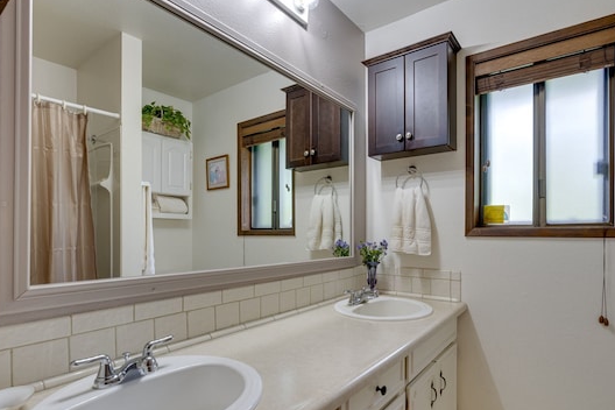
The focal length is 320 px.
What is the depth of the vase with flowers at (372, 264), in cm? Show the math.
Opposite edges: (368, 241), (373, 293)
Physical size ≈ 31.1 cm
Size in pixels = √((373 − 368)² + (293 − 241)²) = 52 px
Depth = focal length × physical size / size in pixels = 320 × 31.1 / 52 = 191.4 cm
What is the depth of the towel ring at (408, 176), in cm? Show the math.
Opposite edges: (395, 181), (425, 182)
Physical size ≈ 18.6 cm
Size in pixels = √((425 − 395)² + (182 − 181)²) = 30 px
Depth = focal length × physical size / size in pixels = 320 × 18.6 / 30 = 198.4 cm
